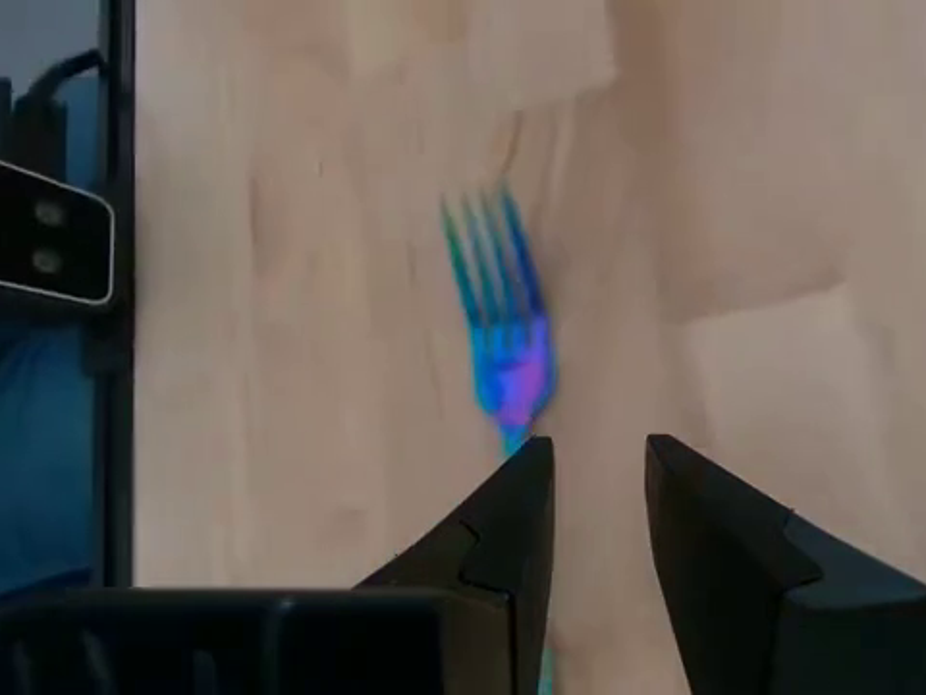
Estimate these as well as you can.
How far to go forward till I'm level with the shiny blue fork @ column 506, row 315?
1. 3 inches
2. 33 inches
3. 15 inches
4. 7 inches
1
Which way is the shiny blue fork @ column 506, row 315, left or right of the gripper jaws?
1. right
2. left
2
